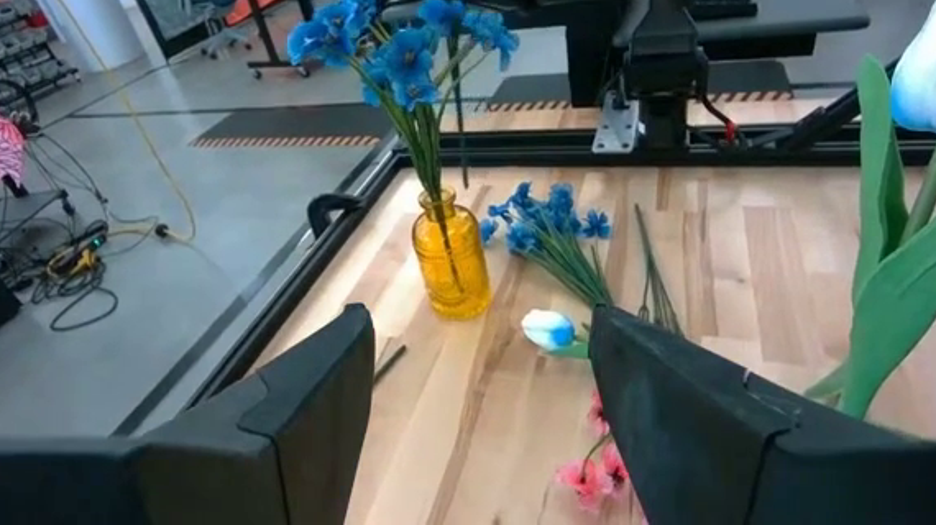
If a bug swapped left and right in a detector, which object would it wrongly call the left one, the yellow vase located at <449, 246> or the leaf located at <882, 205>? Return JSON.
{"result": "the leaf"}

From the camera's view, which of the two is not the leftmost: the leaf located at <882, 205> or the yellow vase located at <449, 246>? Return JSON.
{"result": "the leaf"}

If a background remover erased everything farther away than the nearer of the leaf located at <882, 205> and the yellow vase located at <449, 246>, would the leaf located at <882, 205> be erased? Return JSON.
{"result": "no"}

